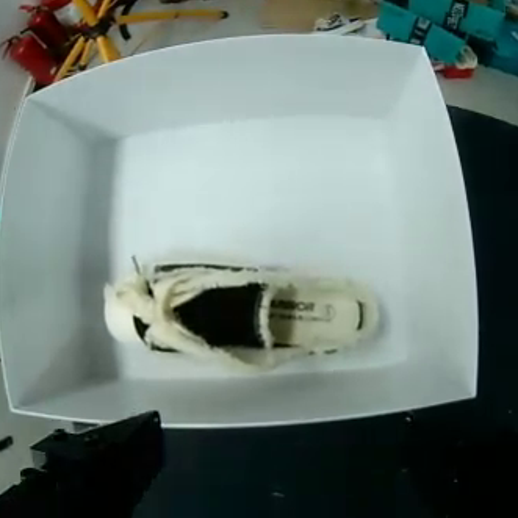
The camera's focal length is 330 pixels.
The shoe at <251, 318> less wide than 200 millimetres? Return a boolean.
True
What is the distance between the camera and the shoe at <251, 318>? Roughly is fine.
28 centimetres
